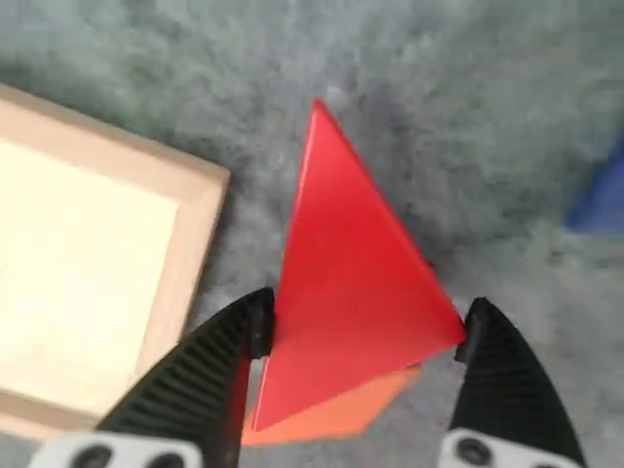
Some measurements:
Tell me the distance between the camera and the point at [25, 217].

12.4cm.

What depth does the camera see the red triangle at [346, 283] at?

10.4cm.

Estimate the distance between the camera and the point at [497, 281].

13.0cm.

Where along the depth axis is the point at [345, 198], counting from the camera?

9.4cm.

